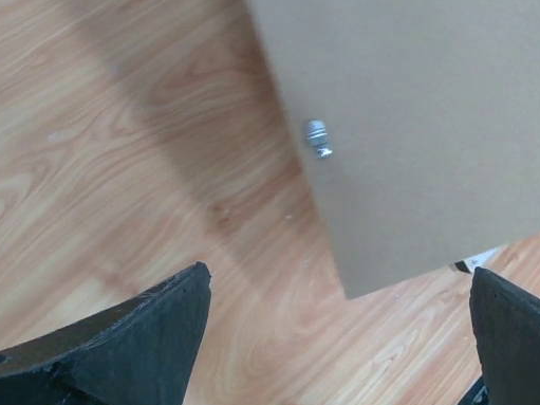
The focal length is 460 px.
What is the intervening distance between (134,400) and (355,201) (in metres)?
0.182

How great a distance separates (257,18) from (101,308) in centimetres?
24.2

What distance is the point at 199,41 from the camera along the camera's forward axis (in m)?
0.386

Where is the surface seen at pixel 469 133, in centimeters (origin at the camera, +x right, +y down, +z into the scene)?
(11.3, -3.9, 24.8)

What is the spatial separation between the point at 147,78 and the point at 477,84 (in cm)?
25.0

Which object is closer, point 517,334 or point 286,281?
point 517,334

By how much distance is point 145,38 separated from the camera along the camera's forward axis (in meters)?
0.379

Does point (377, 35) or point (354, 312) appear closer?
point (377, 35)

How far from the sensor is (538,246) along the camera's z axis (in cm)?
42.8

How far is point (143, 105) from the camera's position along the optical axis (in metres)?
0.374

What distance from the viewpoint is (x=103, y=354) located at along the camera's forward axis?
87mm

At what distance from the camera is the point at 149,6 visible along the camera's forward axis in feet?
1.254

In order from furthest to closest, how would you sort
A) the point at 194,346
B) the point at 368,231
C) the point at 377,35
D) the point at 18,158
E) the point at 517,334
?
the point at 18,158
the point at 368,231
the point at 377,35
the point at 194,346
the point at 517,334

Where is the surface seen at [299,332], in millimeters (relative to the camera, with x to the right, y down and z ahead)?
(25, 109, 379)

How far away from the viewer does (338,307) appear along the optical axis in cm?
38.6

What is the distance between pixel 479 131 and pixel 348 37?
0.301 feet

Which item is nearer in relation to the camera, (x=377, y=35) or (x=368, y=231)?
(x=377, y=35)

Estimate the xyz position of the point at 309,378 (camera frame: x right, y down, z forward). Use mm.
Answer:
(33, 147, 376)

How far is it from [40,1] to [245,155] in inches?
7.21

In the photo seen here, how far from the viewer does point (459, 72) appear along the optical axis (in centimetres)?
23.6

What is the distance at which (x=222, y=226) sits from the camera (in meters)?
0.376

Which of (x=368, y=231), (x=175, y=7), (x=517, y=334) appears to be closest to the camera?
(x=517, y=334)

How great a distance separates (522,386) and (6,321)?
0.347 meters
